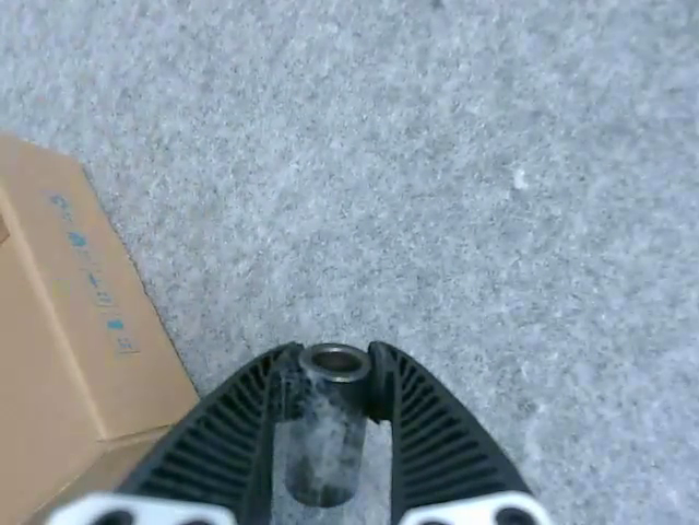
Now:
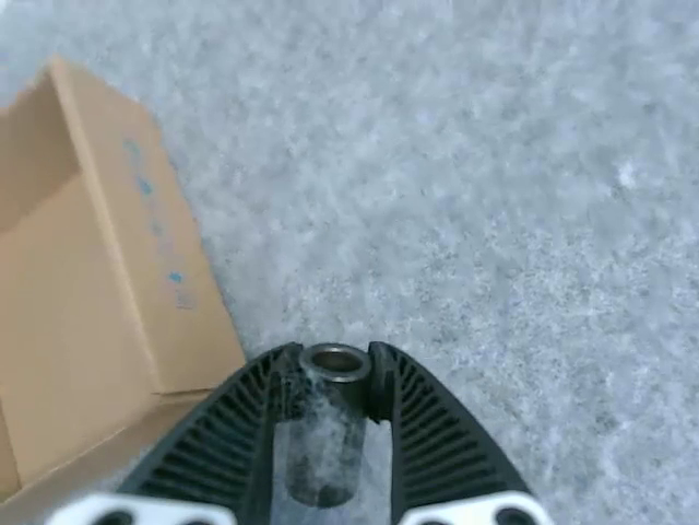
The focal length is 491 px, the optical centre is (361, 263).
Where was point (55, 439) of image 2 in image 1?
[25, 494]
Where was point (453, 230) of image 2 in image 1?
[375, 246]
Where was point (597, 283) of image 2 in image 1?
[506, 281]
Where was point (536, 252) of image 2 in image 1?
[450, 258]
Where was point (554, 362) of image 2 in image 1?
[476, 358]
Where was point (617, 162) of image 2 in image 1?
[512, 167]
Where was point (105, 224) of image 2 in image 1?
[38, 284]
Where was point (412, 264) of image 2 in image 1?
[341, 282]
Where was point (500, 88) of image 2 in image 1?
[402, 109]
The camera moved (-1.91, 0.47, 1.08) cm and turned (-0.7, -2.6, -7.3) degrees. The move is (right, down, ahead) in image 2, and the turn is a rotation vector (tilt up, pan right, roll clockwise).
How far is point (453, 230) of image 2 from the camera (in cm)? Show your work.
Match in image 1: (375, 246)
Lens distortion: small
Corrected for the turn = (375, 246) rotated by (0.7, 2.6, 7.3) degrees = (400, 243)
Parallax in x = 400 - 453 = -53 px
Pixels from centre = 400 - 361 = 39 px
Depth = (focal length × move right - pixels from centre × move ahead) / parallax = (491 × (-1.91) - 39 × 1.08) / (-53) = (-937.81 - 42.12) / (-53) = -979.93 / (-53) = 18.5 cm
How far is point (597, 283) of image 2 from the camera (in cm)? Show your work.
Match in image 1: (506, 281)
Lens distortion: small
Corrected for the turn = (506, 281) rotated by (0.7, 2.6, 7.3) degrees = (527, 295)
Parallax in x = 527 - 597 = -70 px
Pixels from centre = 527 - 361 = 166 px
Depth = (focal length × move right - pixels from centre × move ahead) / parallax = (491 × (-1.91) - 166 × 1.08) / (-70) = (-937.81 - 179.28) / (-70) = -1117.09 / (-70) = 16.0 cm
